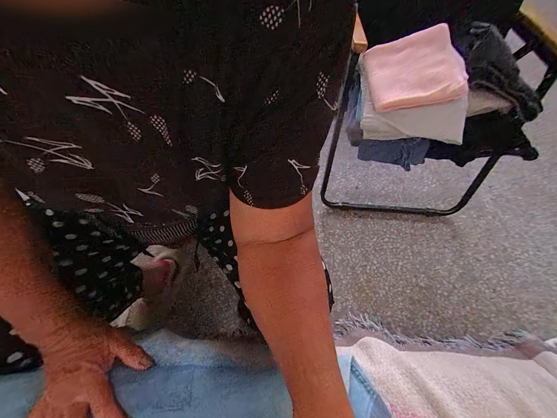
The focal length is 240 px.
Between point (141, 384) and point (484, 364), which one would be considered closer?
point (141, 384)

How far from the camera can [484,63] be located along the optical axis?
536 millimetres

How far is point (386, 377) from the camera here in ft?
1.047

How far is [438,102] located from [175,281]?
76.6 centimetres

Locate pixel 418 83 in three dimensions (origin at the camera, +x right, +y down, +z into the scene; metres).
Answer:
(0.284, -0.254, 0.490)

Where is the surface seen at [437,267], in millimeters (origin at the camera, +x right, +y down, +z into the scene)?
(531, 194, 811)

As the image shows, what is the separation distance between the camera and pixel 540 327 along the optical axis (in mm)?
718

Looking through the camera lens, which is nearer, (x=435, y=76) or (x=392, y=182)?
(x=435, y=76)

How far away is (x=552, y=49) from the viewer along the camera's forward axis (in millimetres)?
610

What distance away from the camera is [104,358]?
0.971 feet

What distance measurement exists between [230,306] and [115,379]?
17.84 inches

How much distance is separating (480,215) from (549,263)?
0.259 meters

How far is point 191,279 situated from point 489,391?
66.9 centimetres

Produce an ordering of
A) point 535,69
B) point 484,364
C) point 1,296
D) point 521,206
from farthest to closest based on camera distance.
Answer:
point 521,206 > point 535,69 > point 484,364 > point 1,296

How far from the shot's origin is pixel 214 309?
711 mm

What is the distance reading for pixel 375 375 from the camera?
319 millimetres

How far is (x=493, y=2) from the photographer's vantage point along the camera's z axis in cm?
58.4

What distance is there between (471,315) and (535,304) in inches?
8.50

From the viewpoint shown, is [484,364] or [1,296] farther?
[484,364]

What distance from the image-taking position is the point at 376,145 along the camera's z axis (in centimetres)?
56.9

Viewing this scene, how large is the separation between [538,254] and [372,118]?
2.733 ft

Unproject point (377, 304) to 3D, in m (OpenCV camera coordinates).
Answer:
(0.311, 0.297, 0.757)

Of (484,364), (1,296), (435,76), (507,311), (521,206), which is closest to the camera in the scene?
(1,296)
